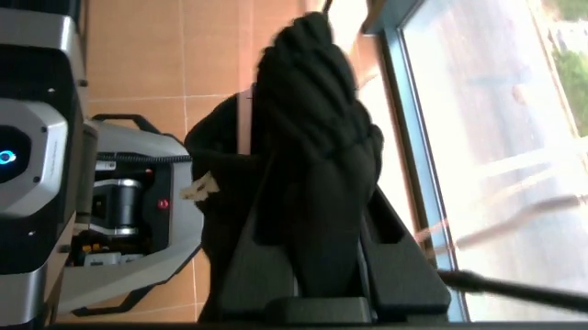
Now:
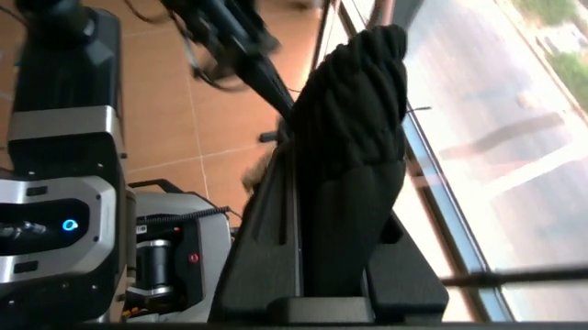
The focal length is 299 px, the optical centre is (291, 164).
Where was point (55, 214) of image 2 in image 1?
out of view
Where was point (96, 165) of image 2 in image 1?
[46, 89]
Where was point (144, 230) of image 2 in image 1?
[113, 167]
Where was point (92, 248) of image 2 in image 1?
[31, 190]
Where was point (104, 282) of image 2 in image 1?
[44, 230]
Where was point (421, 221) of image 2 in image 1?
[400, 199]
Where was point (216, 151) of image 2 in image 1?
[202, 93]
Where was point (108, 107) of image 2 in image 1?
[66, 18]
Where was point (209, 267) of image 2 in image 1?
[178, 216]
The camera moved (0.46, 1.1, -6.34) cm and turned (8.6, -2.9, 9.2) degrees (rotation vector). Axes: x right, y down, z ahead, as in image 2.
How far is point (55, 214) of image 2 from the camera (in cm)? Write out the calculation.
Match in image 1: out of view, so can't triangulate
Estimated depth ≈ 42.4 cm
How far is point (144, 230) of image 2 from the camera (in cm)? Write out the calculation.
Match in image 1: (113, 167)
Lens distortion: small
With the camera's turn undone = (113, 167) rotated by (-8.6, 2.9, -9.2) degrees = (136, 239)
Disparity in y = 239 − 230 = 9 px, too small to triangulate
Estimated depth ≈ 97.5 cm
